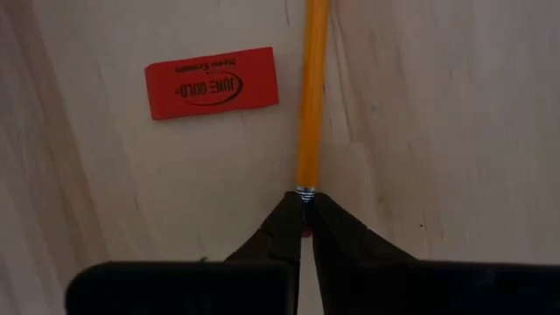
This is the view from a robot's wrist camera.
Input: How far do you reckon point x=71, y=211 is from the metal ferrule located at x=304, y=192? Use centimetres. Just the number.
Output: 8.4
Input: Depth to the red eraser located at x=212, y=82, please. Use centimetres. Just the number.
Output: 8.9
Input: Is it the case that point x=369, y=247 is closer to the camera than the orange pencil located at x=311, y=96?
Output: Yes.
